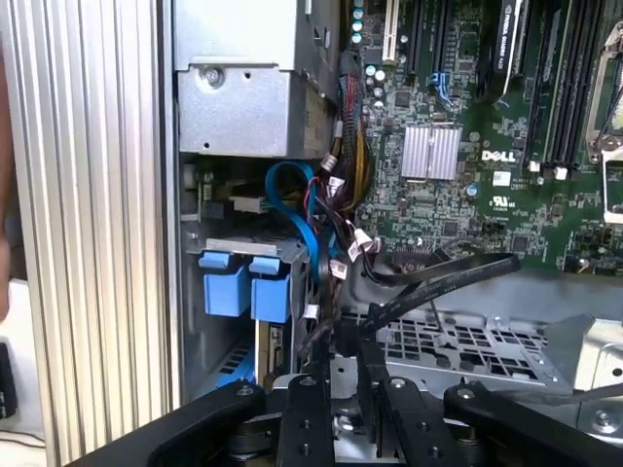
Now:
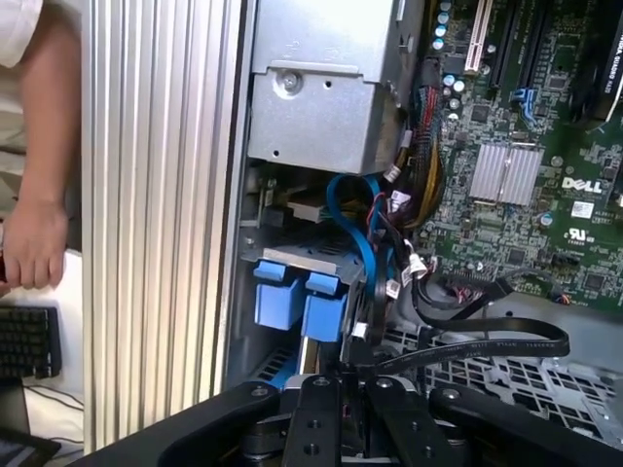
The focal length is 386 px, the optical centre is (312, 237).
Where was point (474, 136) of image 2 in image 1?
[400, 120]
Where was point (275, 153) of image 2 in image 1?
[206, 145]
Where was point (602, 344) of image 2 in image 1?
[534, 300]
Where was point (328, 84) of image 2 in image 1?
[247, 75]
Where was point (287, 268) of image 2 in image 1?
[231, 255]
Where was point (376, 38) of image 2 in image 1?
[286, 29]
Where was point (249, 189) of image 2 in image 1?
[187, 185]
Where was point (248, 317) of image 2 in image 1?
[199, 309]
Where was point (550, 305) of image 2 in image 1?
hidden
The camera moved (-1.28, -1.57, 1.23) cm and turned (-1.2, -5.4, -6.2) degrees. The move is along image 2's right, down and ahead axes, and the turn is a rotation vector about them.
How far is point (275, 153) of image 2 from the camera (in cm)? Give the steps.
Same point in image 1: (206, 145)
Lens distortion: small
Corrected for the turn = (206, 145) rotated by (1.2, 5.4, 6.2) degrees = (254, 130)
Shift in y = 130 - 153 = -23 px
Pixels from centre = 130 - 237 = -107 px
Depth = (focal length · move down - pixels from centre · move ahead) / shift = (386 · (-1.57) - (-107) · 1.23) / (-23) = (-606.02 - (-131.61)) / (-23) = -474.41 / (-23) = 20.6 cm
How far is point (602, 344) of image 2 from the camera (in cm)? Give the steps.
Same point in image 1: (534, 300)
Lens distortion: small
Corrected for the turn = (534, 300) rotated by (1.2, 5.4, 6.2) degrees = (576, 322)
Shift in x = 576 - 602 = -26 px
Pixels from centre = 576 - 312 = 264 px
Depth = (focal length · move right - pixels from centre · move ahead) / shift = (386 · (-1.28) - 264 · 1.23) / (-26) = (-494.08 - 324.72) / (-26) = -818.8 / (-26) = 31.5 cm
